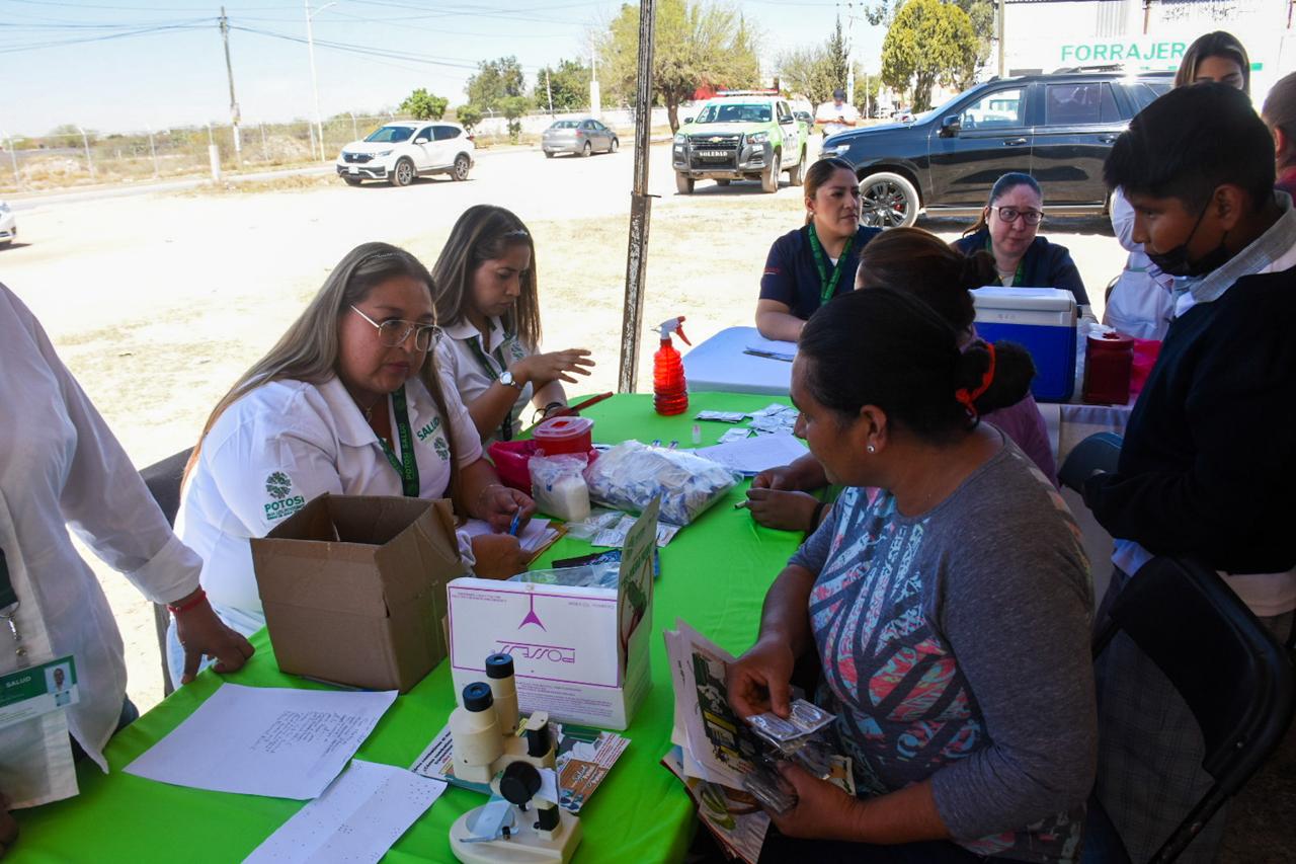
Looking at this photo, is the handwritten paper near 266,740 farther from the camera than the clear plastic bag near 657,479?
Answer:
no
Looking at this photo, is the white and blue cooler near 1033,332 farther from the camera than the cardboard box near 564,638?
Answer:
yes
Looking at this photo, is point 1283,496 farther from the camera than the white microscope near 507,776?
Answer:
yes
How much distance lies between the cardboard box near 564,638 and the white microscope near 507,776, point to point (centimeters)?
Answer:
As the crow flies, the cardboard box near 564,638 to the white microscope near 507,776 is 22.9 cm.
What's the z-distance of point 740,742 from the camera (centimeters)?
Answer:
Measured from the camera, point 740,742 is 125.4 cm away.
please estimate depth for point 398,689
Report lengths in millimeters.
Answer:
The distance from the camera to point 398,689 is 1347 mm.
